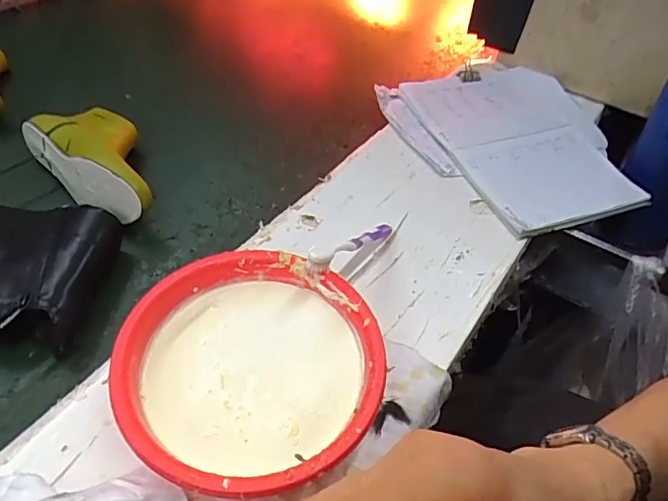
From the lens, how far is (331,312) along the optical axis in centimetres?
41.7

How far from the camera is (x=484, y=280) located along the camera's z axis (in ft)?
1.713

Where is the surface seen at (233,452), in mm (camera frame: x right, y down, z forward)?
(-69, 138, 341)

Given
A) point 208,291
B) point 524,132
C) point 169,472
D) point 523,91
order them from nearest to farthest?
1. point 169,472
2. point 208,291
3. point 524,132
4. point 523,91

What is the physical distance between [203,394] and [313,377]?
82 mm

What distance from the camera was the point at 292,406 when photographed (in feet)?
1.188

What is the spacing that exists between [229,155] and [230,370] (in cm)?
40.5

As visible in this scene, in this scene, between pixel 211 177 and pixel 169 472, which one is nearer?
pixel 169 472

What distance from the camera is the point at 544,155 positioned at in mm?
660

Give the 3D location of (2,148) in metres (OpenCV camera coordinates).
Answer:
(-0.439, -0.135, 0.661)

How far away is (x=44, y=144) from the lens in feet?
2.003

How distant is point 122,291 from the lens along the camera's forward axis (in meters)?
0.524

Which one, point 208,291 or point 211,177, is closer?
point 208,291

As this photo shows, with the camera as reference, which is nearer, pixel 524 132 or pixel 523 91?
pixel 524 132

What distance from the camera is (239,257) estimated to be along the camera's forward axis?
423mm

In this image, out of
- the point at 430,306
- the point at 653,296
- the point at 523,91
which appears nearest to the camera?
the point at 430,306

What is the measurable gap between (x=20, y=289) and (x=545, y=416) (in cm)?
51.6

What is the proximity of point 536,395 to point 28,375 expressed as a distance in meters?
0.489

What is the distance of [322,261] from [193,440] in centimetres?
15.9

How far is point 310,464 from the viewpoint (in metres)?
0.314

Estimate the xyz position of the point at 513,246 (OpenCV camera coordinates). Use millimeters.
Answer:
(201, -5, 559)

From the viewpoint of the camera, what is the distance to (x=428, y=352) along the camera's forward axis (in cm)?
45.4

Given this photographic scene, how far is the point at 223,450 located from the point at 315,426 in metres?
0.065
